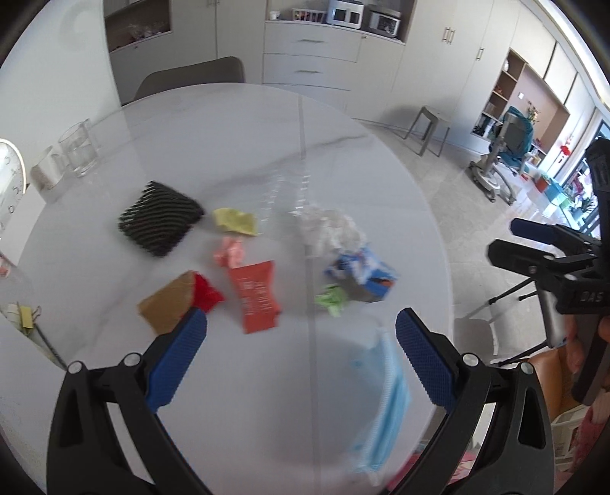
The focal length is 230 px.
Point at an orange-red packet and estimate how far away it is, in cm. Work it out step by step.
Location: (252, 281)
Endpoints: (250, 265), (265, 329)
Size in pixels = √((265 - 250)² + (329 - 265)²) = 66 px
Physical size ≈ 8.2 cm
Distance from the camera = focal length × physical size / size in pixels = 230 × 8.2 / 66 = 28.6 cm
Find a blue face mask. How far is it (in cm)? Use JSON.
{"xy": [397, 397], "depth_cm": 19.4}
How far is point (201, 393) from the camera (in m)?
0.217
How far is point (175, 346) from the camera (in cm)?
7.6
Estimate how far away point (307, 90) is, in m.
1.749
